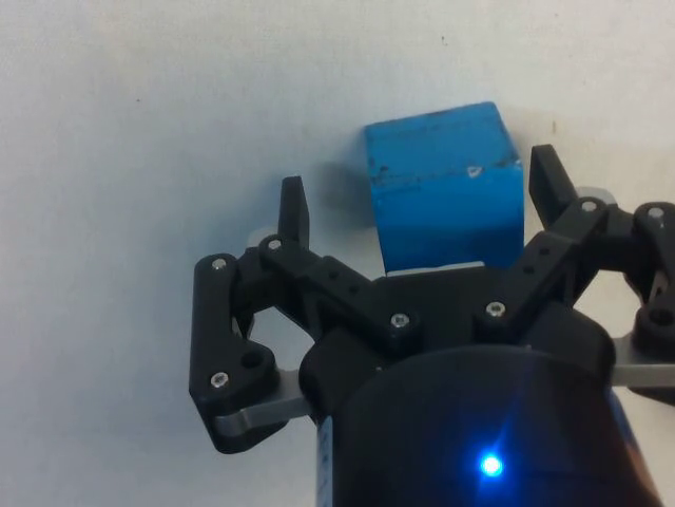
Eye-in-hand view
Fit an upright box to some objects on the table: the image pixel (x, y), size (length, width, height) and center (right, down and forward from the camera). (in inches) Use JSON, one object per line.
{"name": "blue cube", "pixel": [446, 185], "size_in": [1.9, 1.5, 2.0], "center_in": [1.5, -1.0, 9.3]}

